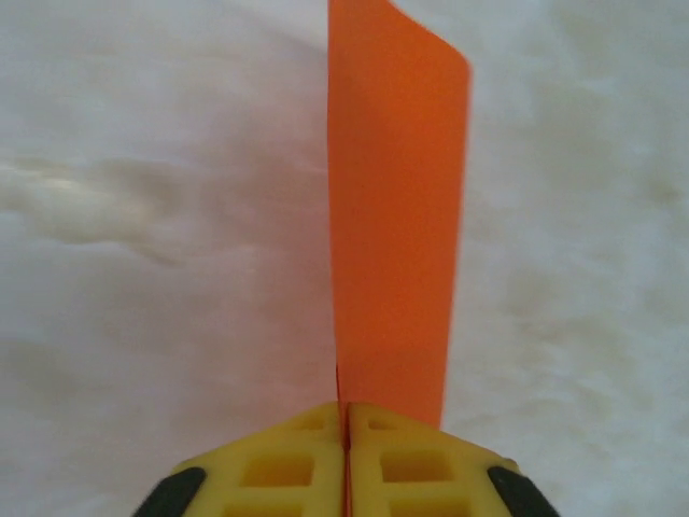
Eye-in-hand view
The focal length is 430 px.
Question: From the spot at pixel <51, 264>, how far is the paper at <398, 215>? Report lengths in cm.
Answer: Straight line: 10.7 cm.

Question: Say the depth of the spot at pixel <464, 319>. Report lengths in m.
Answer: It's roughly 0.159 m from the lens.

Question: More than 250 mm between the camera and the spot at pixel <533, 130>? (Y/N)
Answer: N

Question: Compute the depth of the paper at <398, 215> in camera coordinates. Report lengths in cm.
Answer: I'd estimate 14.8 cm.

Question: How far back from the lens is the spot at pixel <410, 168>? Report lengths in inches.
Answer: That's 5.8 in.

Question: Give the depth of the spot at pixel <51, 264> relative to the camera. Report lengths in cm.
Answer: Looks like 11.7 cm.

